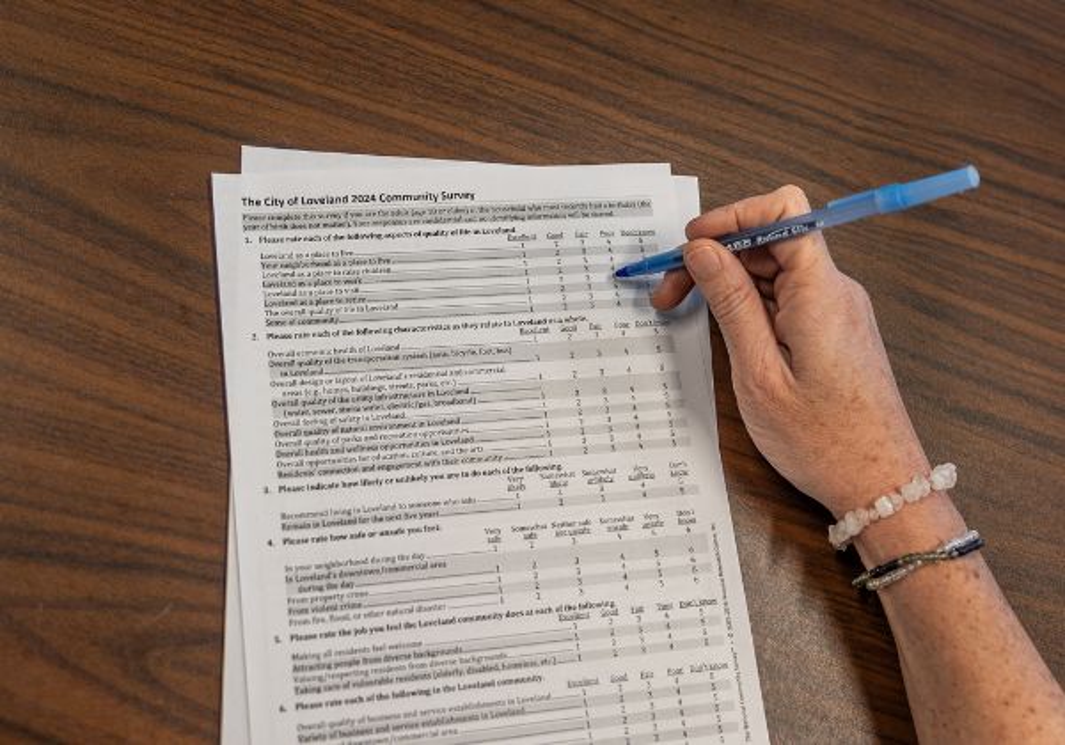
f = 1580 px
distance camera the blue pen Depth: 65.3 cm.
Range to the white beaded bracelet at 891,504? About 66.3 cm.
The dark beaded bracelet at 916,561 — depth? That's 65.9 cm.
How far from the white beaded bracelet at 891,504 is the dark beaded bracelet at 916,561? Approximately 2.5 cm.
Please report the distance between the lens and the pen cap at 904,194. Around 62.5 cm.
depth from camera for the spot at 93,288 Somewhere near 63.8 cm.
